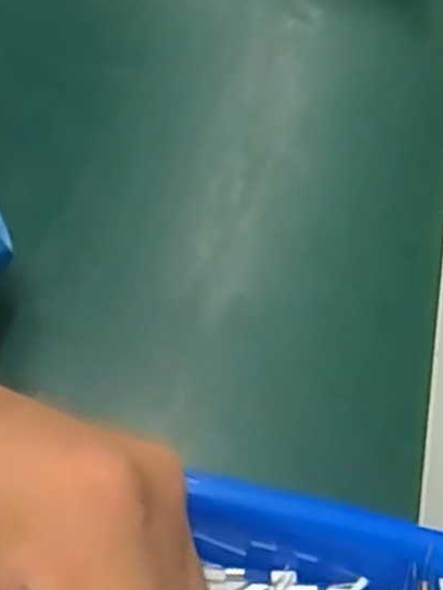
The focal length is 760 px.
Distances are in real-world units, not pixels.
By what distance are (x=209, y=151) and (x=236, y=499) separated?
184 millimetres

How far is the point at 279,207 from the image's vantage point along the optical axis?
1.187ft

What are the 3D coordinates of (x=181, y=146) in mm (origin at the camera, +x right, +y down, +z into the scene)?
(-20, -76, 378)

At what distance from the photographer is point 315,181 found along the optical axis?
0.374 metres

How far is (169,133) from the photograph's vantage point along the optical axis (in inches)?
15.12

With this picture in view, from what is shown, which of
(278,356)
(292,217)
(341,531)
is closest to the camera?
(341,531)

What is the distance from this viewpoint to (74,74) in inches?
15.74

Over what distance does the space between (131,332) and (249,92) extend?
0.524ft

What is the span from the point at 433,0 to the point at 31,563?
41.5 cm

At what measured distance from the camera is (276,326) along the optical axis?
13.03 inches

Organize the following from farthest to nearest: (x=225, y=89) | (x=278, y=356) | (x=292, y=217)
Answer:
1. (x=225, y=89)
2. (x=292, y=217)
3. (x=278, y=356)

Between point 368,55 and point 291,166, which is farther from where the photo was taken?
point 368,55

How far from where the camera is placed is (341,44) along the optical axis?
43.1 centimetres

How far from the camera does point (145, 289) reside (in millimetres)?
332

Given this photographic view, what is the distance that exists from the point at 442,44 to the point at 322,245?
0.570ft

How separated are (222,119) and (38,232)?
11.5 centimetres

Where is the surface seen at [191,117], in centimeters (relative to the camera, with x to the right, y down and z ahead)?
(-1.6, -9.4, 39.2)

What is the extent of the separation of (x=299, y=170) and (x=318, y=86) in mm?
67

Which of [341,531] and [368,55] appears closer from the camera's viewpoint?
[341,531]

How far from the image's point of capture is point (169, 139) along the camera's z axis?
0.382m

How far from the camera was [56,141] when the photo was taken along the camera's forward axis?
374 millimetres

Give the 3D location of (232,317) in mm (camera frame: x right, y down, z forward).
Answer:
(5, 9, 330)

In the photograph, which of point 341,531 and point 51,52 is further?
point 51,52
